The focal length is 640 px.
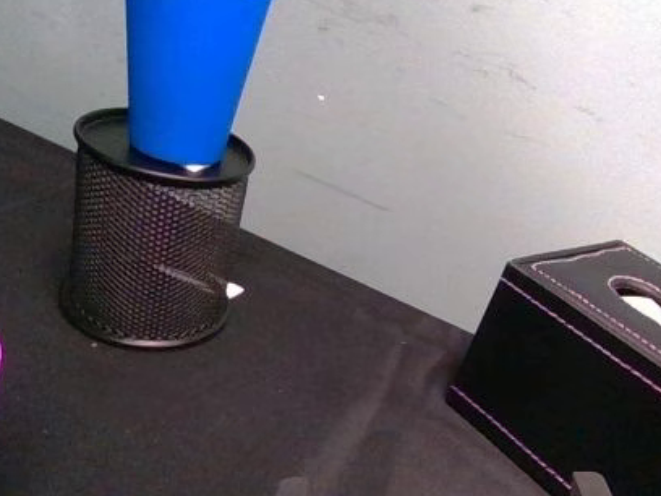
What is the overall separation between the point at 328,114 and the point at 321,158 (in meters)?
0.05

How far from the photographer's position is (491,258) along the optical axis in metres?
0.70

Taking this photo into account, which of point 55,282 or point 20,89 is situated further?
point 20,89

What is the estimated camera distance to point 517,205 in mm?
666

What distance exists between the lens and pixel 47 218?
1.409 feet

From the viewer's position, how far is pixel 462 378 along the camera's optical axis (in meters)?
0.35

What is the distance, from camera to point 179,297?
0.33m

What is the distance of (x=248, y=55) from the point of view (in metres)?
0.30

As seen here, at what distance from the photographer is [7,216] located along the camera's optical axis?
16.47 inches

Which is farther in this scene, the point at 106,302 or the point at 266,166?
the point at 266,166

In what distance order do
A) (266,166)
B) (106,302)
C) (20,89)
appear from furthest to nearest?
(20,89), (266,166), (106,302)

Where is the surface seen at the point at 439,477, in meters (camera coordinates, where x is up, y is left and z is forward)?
(-0.113, -0.054, 0.303)

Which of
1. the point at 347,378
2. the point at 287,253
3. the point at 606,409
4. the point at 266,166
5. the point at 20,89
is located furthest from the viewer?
the point at 20,89

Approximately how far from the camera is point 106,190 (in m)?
0.30

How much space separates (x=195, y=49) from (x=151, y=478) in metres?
0.18

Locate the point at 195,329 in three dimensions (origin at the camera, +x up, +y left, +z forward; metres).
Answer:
(-0.044, 0.072, 0.348)

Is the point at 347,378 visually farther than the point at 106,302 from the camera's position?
Yes

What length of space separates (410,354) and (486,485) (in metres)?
0.11

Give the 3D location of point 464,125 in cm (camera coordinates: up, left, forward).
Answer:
(12.7, -14.0, 66.4)

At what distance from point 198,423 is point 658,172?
50.4cm

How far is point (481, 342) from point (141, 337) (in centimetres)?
17.8

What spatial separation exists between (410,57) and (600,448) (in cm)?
48.0

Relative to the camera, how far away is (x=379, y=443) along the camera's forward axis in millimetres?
316
